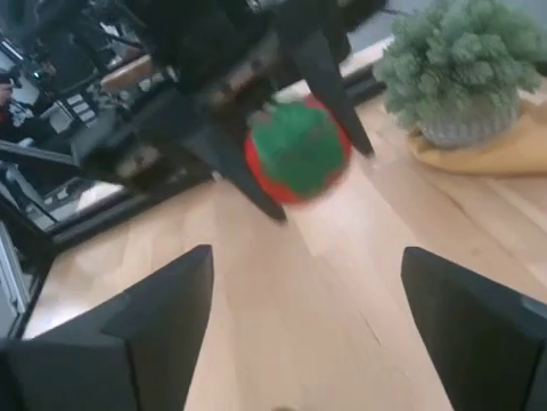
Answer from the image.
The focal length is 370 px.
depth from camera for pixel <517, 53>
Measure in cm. 29.5 cm
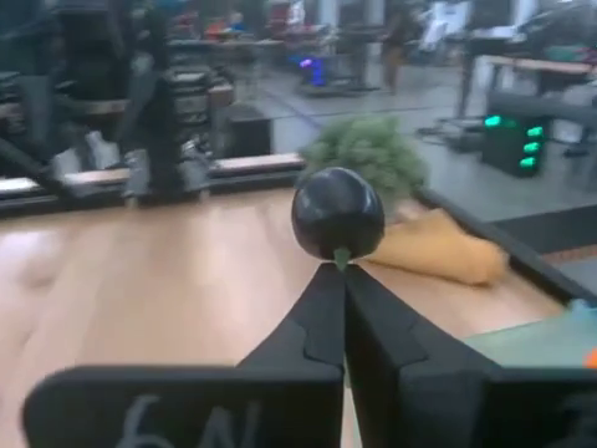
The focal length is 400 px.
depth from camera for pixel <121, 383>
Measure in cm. 3.4 cm
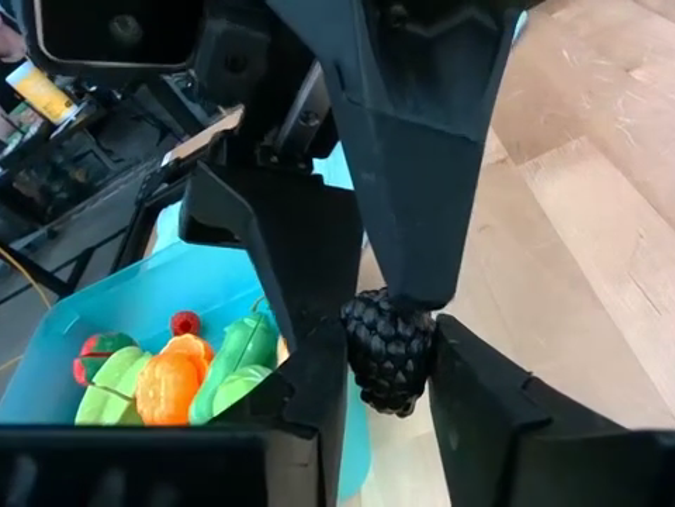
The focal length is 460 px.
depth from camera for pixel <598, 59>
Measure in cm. 33.1 cm
